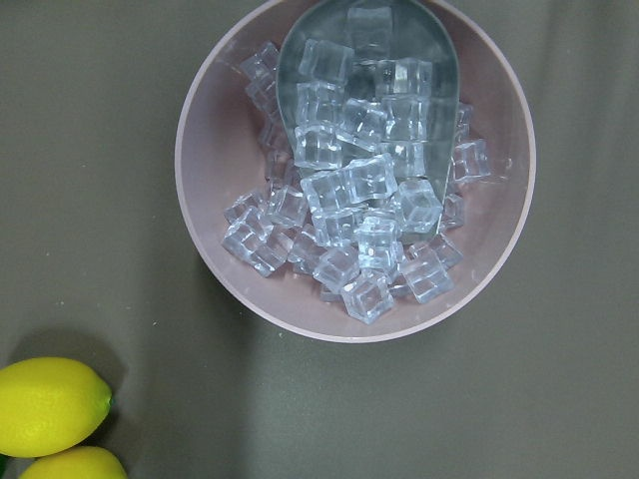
In camera coordinates, point (460, 440) has a depth of fourteen inches.
In camera coordinates, point (313, 305) has a depth of twelve inches.
Along the camera's viewing axis, point (492, 103) is eleven inches out.
